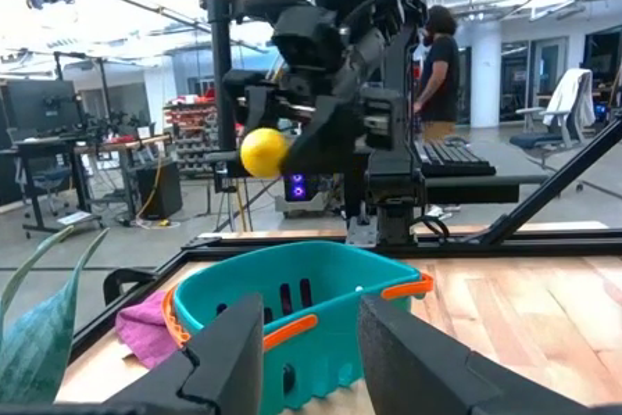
Looking at the gripper, is the yellow lemon-shaped produce off to its left or its right? Left.
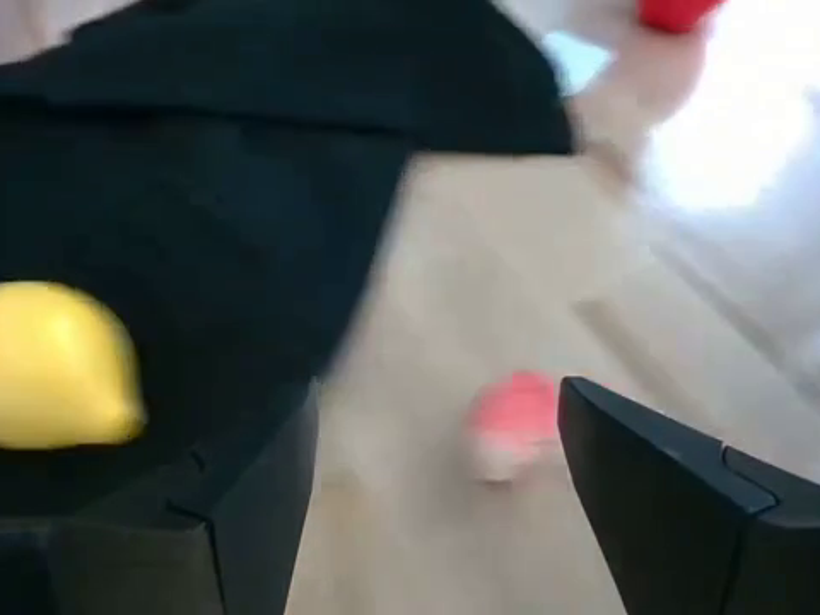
Looking at the gripper, is the yellow lemon-shaped produce off to its left or its right? Left.
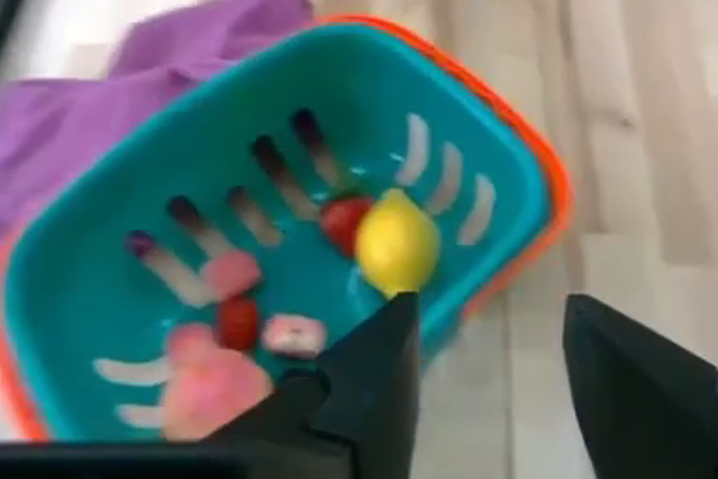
Looking at the gripper, is the red tomato at pixel (x=346, y=210) off to its left or its right? Left.
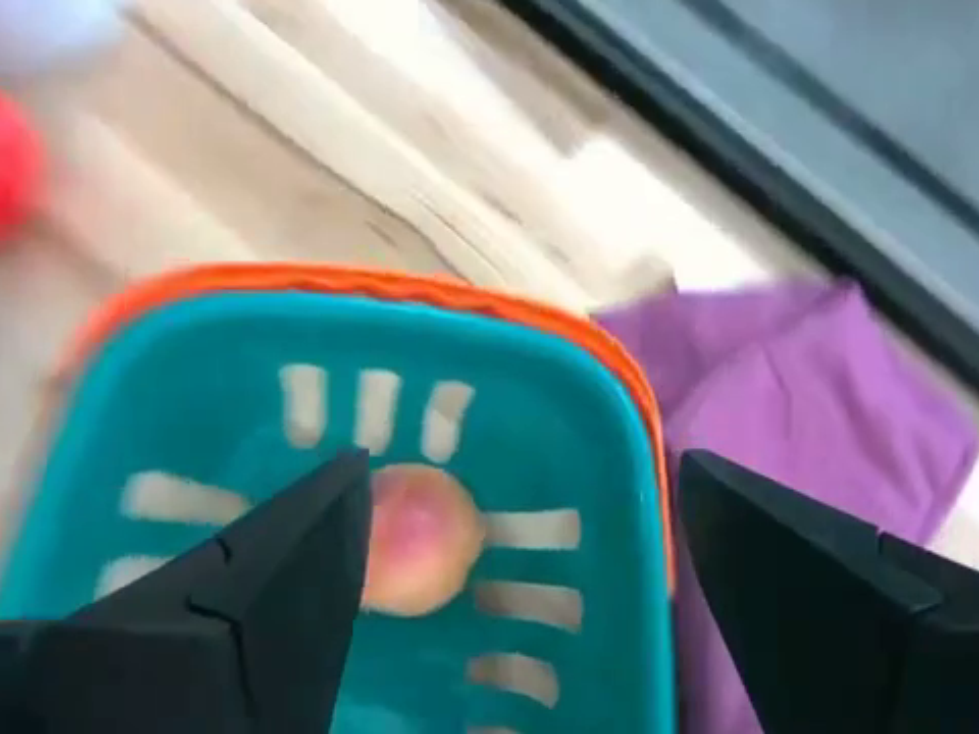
Looking at the gripper, is the teal tupperware off to its left or its right? Left.
